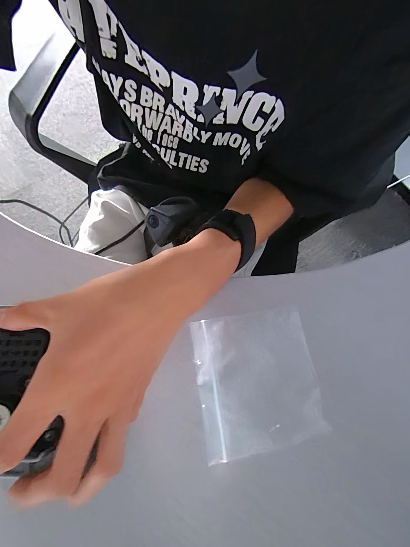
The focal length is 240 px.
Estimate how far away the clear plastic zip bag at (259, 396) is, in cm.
20.3
